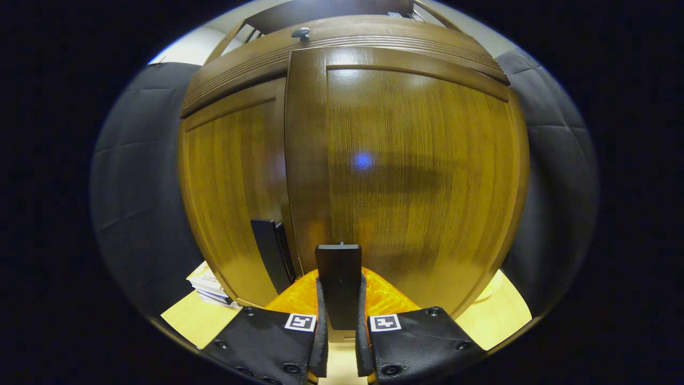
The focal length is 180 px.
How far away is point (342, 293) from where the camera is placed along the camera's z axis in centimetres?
9.5

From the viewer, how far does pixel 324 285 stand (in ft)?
0.315
